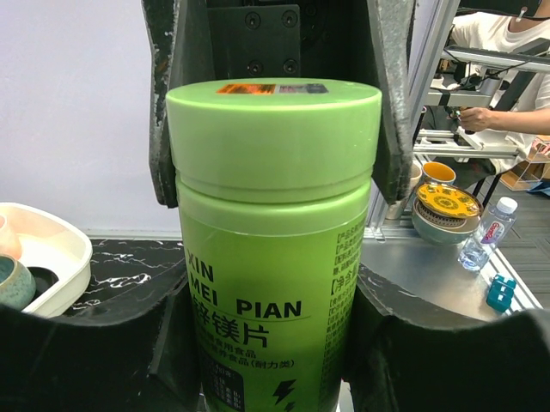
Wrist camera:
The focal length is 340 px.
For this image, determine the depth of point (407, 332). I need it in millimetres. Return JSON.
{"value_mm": 61}

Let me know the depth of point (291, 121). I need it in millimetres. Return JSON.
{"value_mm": 60}

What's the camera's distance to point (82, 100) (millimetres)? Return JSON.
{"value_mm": 641}

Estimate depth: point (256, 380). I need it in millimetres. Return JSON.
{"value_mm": 91}

